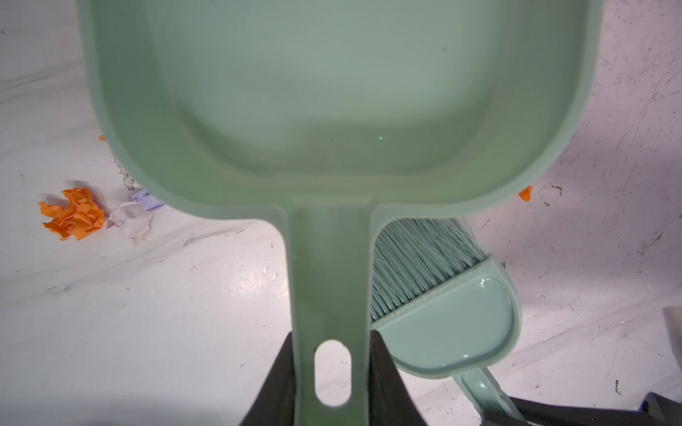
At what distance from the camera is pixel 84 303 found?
0.195 m

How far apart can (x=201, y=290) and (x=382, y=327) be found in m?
0.154

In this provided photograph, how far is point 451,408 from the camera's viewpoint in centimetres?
25.8

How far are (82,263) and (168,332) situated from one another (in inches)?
3.28

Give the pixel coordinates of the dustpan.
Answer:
(332, 92)

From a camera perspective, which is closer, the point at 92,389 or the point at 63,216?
the point at 63,216

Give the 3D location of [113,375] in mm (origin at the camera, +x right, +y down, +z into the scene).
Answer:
(-193, 135, 208)

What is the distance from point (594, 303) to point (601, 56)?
0.233 meters

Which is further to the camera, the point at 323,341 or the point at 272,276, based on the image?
the point at 272,276

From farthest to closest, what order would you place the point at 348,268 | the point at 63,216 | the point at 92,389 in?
the point at 92,389
the point at 63,216
the point at 348,268

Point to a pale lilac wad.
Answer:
(148, 200)

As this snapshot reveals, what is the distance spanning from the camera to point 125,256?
193 millimetres

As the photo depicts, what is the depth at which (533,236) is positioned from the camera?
23.7 centimetres

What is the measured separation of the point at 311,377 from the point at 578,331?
346 mm

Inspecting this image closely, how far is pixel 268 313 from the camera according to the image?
0.215 metres

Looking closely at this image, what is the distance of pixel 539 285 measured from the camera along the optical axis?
247 millimetres

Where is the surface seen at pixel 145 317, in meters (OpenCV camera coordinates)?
(-0.161, 0.085, 0.203)

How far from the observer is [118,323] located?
201mm

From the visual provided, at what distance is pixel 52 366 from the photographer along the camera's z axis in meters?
0.201

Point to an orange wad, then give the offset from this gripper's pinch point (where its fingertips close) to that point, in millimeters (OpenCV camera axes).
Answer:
[74,214], offset (-187, -48, 78)
